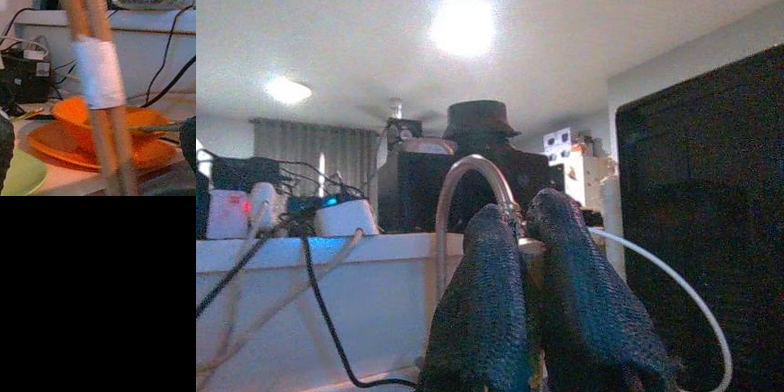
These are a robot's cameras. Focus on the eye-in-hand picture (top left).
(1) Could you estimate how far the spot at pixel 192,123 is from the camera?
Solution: about 10.4 cm
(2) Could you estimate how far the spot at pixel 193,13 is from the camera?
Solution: about 51.1 cm
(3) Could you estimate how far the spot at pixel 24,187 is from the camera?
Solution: about 28.9 cm
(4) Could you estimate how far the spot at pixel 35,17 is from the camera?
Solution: about 82.1 cm
